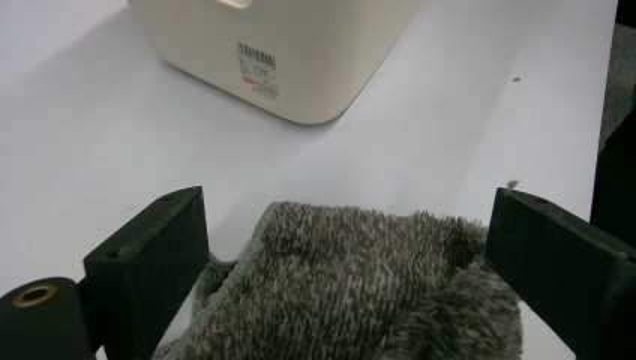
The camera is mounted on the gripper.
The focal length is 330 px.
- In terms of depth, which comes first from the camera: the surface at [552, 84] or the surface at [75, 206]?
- the surface at [75, 206]
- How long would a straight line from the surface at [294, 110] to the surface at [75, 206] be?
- 5.9 inches
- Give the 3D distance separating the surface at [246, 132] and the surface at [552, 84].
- 9.8 inches
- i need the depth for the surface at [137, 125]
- 9.2 inches
